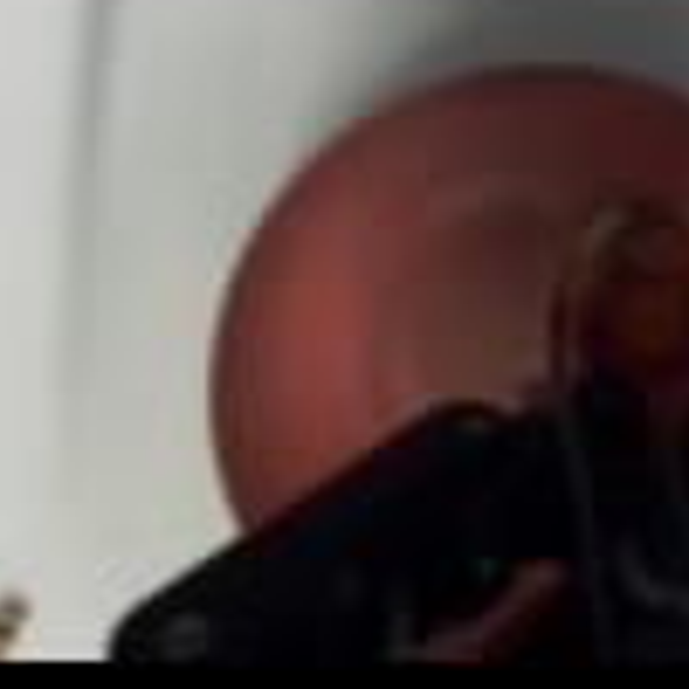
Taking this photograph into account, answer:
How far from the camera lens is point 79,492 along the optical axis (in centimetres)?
31.0

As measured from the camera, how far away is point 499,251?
0.878ft

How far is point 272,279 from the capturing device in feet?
0.786

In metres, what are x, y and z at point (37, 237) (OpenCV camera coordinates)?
(-0.099, -0.036, 0.292)

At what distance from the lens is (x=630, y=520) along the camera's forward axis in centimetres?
8.8

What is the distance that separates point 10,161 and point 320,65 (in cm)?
10.6

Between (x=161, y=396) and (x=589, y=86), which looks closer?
(x=589, y=86)

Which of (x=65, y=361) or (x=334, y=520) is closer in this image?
(x=334, y=520)

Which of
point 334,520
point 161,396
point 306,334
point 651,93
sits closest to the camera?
point 334,520

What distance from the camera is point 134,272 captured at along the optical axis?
0.952 ft

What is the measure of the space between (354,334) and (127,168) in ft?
0.302

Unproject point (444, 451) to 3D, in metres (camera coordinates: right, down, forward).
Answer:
(0.013, 0.014, 0.111)

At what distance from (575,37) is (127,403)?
0.192 m

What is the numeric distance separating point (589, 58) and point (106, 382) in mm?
193

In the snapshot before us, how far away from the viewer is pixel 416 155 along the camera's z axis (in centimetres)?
24.4

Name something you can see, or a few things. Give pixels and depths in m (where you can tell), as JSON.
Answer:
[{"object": "small red ball", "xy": [637, 292]}, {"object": "pink bowl", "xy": [347, 299], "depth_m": 0.271}]

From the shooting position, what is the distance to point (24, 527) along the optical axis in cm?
31.5

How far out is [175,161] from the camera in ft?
0.918
